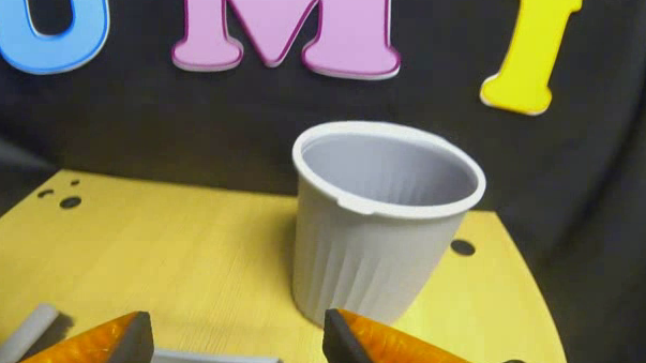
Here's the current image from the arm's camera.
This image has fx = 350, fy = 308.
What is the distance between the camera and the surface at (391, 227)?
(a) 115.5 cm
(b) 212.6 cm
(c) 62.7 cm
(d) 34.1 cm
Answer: (d) 34.1 cm
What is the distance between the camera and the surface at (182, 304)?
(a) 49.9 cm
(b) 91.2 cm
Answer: (a) 49.9 cm
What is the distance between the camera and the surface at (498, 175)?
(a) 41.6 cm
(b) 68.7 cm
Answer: (b) 68.7 cm
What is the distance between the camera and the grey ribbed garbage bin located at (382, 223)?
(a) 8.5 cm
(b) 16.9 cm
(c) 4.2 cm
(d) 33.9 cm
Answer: (d) 33.9 cm
